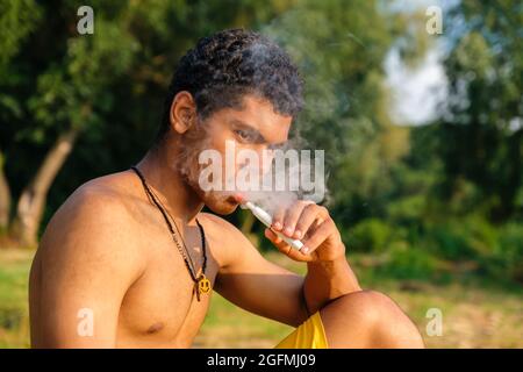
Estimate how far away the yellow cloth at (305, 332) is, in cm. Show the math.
Edge pixels: (275, 346), (328, 346)
True span ≈ 14.5 cm
Span in pixels = 328 - 275 = 53 px
Focal length ≈ 710 px
Depth = focal length * true span / span in pixels = 710 * 14.5 / 53 = 194.2 cm
